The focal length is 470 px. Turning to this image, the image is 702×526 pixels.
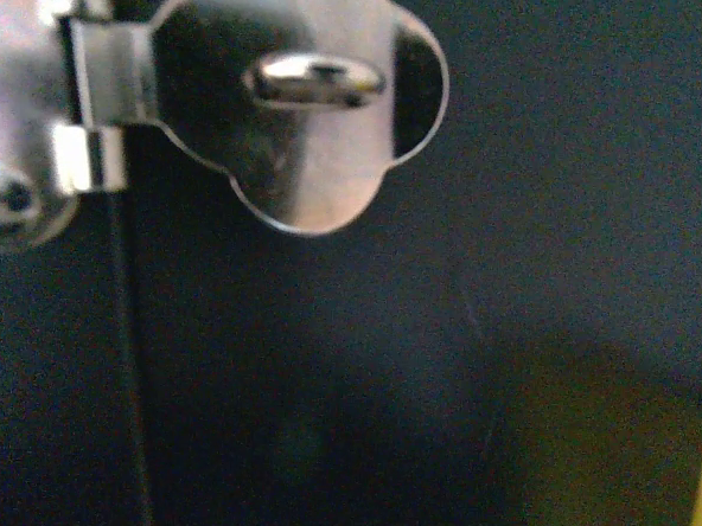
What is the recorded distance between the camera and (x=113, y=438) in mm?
69

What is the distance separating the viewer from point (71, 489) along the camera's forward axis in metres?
0.069

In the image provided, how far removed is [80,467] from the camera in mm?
69

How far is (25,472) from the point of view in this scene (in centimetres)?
6.7

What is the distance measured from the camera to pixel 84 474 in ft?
0.226

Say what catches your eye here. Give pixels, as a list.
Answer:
- screw (5, 200)
- blurred metal hasp (312, 134)
